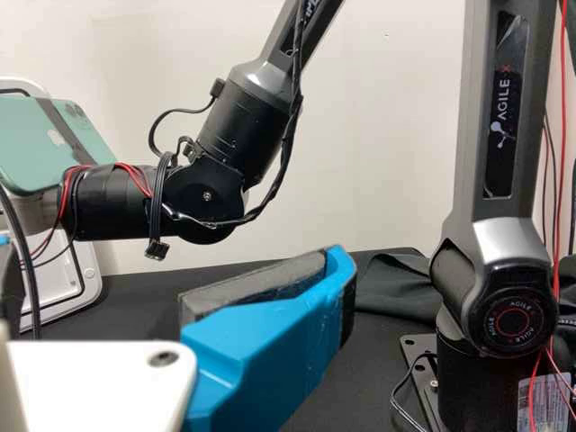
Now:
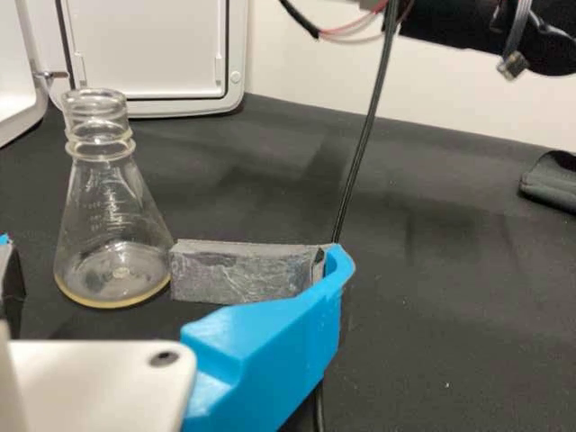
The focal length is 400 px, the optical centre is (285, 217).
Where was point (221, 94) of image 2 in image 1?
[79, 291]
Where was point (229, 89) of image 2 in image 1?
[85, 285]
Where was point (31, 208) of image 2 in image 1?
out of view
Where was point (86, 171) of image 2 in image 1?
out of view
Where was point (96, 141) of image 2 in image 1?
out of view
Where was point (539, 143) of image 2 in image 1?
[372, 247]
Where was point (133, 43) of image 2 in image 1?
out of view
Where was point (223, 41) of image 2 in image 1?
[68, 248]
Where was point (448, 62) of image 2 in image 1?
[275, 207]
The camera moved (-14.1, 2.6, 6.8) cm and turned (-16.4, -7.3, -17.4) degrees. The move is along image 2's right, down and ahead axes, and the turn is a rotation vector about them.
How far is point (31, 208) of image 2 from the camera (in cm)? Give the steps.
Match in image 1: out of view, so can't triangulate
Depth ≈ 36.5 cm
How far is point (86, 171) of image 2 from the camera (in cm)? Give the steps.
Match in image 1: out of view, so can't triangulate
Depth ≈ 23.8 cm
